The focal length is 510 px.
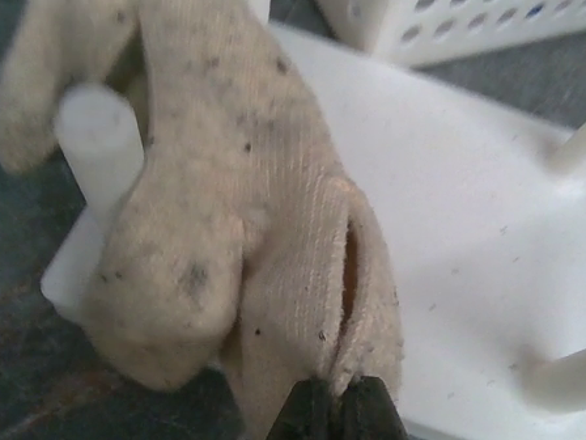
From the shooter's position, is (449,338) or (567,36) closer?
(449,338)

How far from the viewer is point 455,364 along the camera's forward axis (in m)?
0.140

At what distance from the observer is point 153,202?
0.369ft

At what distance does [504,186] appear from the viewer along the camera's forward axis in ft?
0.567

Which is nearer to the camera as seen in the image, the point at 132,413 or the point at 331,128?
the point at 132,413

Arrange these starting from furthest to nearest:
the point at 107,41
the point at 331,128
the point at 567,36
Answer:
the point at 567,36
the point at 331,128
the point at 107,41

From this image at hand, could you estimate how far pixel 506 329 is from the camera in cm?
14.6

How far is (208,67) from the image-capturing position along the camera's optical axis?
134mm

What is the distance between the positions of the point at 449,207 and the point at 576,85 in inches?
4.41

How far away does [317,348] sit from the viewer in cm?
9.9

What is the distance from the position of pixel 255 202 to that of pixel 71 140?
4.6 cm

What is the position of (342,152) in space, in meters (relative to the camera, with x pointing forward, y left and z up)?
(0.173, -0.017, 0.023)

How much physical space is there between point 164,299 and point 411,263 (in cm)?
7.7

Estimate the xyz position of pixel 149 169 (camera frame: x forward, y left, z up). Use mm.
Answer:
(113, 30, 11)

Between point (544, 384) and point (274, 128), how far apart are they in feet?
0.328

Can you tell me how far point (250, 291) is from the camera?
0.121m

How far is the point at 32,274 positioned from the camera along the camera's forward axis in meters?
0.158

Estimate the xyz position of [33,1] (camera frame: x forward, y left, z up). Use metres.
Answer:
(0.142, 0.067, 0.056)

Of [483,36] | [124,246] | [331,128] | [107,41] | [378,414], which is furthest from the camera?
[483,36]

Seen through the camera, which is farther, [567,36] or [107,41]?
[567,36]

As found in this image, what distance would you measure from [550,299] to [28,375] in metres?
0.154

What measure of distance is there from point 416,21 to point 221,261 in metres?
0.122

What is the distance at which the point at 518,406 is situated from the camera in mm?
135
